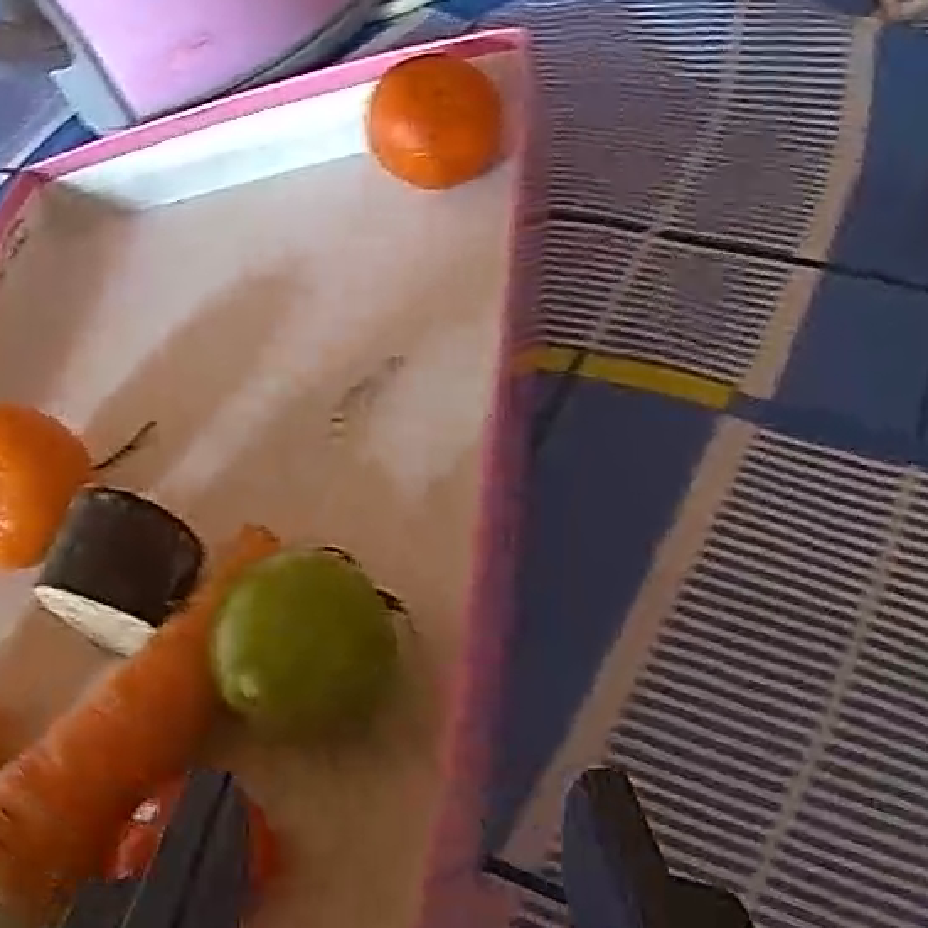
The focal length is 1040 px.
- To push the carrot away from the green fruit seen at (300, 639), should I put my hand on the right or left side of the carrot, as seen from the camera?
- Right
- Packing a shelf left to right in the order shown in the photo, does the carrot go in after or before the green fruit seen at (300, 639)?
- Before
